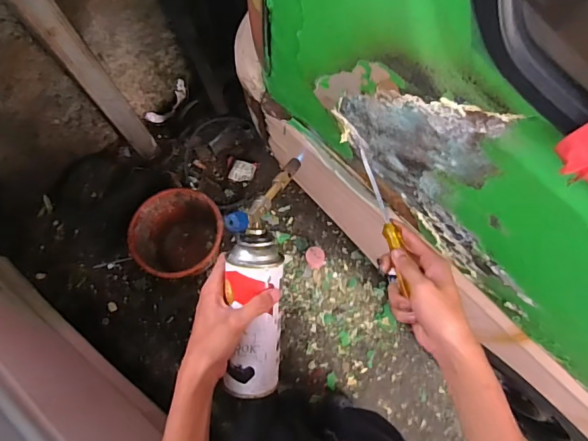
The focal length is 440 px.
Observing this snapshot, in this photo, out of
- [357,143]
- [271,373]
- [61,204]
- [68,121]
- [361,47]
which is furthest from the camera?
[61,204]

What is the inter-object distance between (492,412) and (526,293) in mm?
184

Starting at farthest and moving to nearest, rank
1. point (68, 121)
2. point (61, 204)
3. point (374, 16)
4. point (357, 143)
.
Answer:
point (61, 204), point (68, 121), point (357, 143), point (374, 16)

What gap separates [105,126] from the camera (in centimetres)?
142.4

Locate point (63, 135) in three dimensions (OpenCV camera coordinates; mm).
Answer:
(-685, -255, 1317)

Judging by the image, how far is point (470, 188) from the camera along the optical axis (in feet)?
1.547

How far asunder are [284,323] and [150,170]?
680mm

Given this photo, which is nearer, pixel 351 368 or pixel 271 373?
pixel 271 373

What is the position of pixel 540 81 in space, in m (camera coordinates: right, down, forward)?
(0.178, -0.100, 0.320)

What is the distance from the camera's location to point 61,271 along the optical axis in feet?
4.672

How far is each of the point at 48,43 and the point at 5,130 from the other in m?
0.316

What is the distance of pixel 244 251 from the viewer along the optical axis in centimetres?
48.2

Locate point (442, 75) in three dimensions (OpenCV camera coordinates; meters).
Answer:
(0.129, -0.126, 0.384)

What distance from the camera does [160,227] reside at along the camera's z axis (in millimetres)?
1418

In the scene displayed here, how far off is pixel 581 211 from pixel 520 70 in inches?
5.51

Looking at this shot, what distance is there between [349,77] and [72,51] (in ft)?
2.766

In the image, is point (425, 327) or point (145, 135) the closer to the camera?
point (425, 327)

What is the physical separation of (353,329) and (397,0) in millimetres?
1172

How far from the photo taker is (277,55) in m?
0.594

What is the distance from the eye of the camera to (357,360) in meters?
1.377

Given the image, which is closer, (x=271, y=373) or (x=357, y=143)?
(x=271, y=373)

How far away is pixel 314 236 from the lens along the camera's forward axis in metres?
1.501

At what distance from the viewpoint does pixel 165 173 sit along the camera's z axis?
1542 mm
